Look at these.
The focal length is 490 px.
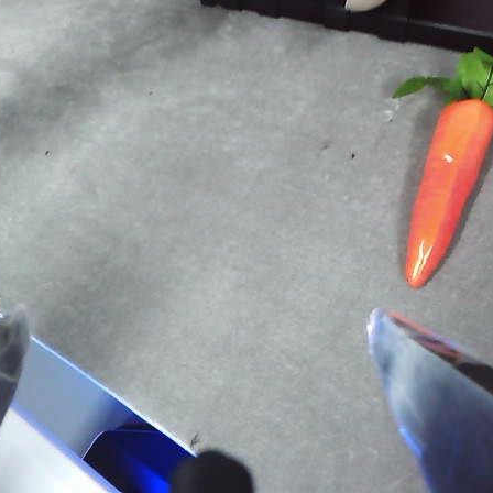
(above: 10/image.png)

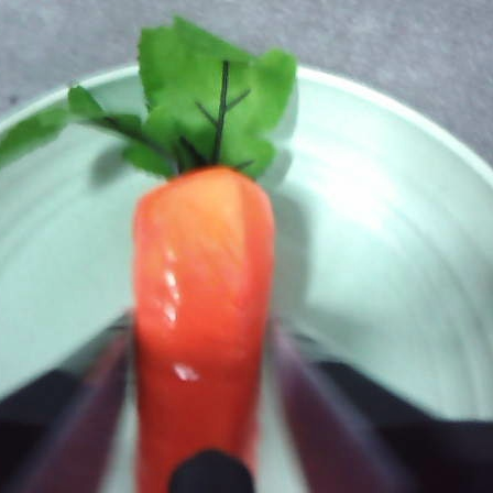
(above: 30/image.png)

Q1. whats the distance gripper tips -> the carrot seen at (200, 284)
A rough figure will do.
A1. 2cm

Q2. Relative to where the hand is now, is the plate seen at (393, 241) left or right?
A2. right

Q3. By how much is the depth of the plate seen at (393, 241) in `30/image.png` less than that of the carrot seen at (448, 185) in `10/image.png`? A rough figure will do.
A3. 19cm

